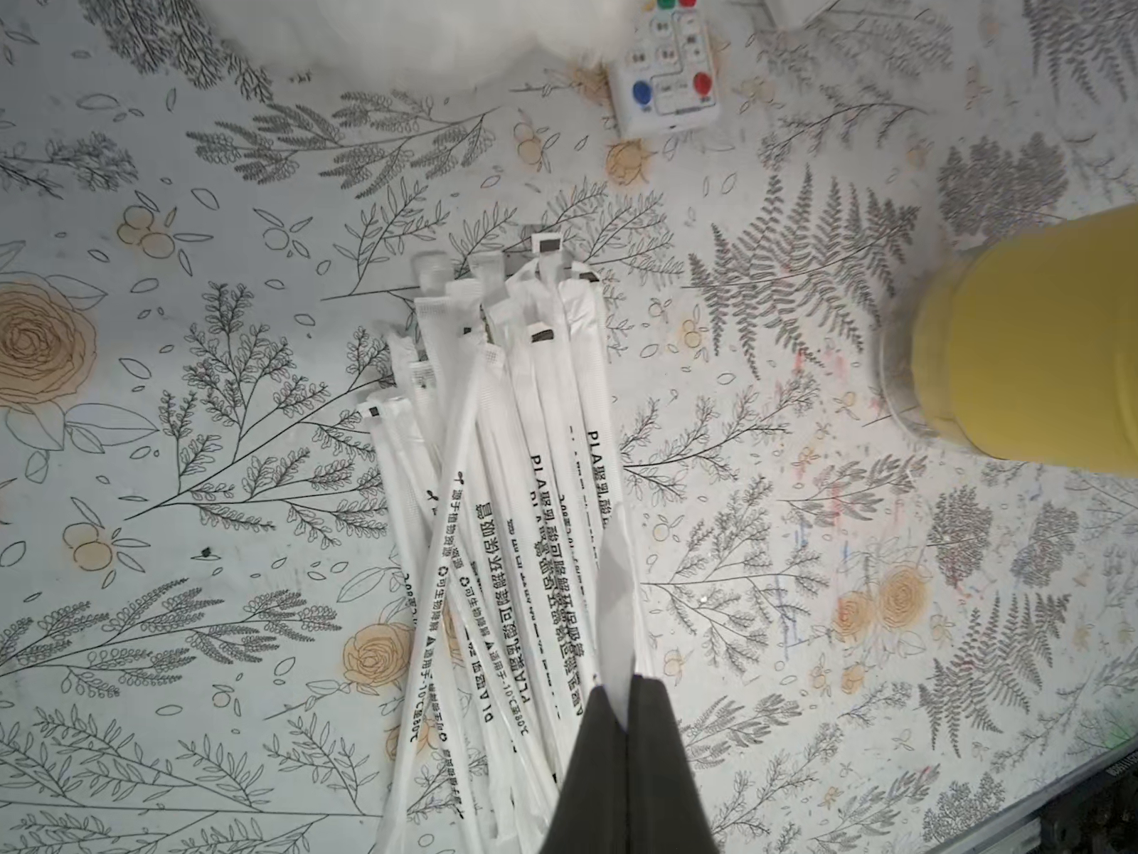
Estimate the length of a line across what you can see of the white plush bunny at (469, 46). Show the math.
Physical size ≈ 13.1 cm
Opposite edges: (240, 46), (627, 46)
Apparent size = 627 - 240 = 387 px
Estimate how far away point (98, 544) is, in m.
0.173
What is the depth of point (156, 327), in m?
0.173
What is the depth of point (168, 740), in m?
0.184
